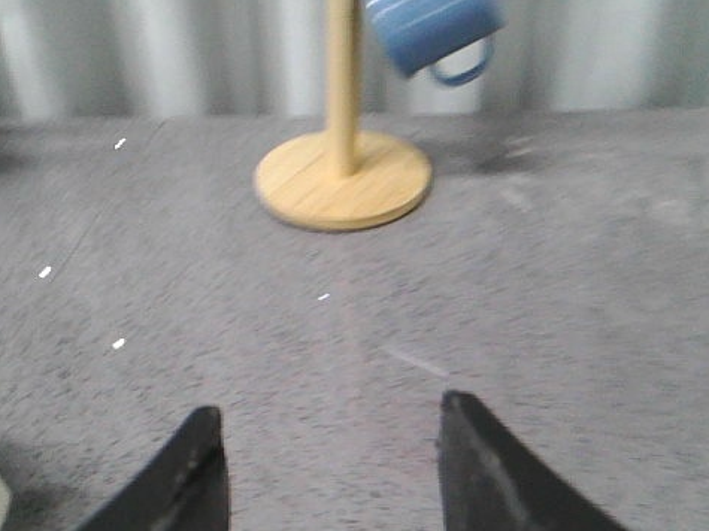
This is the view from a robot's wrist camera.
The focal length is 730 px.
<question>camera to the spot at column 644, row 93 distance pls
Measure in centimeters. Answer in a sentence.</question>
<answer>The spot at column 644, row 93 sits 65 cm from the camera.</answer>
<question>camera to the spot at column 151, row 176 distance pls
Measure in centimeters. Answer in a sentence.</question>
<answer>The spot at column 151, row 176 sits 57 cm from the camera.</answer>
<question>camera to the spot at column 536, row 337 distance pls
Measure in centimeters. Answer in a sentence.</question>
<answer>The spot at column 536, row 337 sits 40 cm from the camera.</answer>
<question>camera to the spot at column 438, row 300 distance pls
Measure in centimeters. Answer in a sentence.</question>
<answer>The spot at column 438, row 300 sits 43 cm from the camera.</answer>
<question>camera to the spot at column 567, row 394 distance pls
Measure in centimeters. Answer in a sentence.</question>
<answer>The spot at column 567, row 394 sits 37 cm from the camera.</answer>
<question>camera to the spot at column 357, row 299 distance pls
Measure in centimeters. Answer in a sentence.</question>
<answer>The spot at column 357, row 299 sits 43 cm from the camera.</answer>
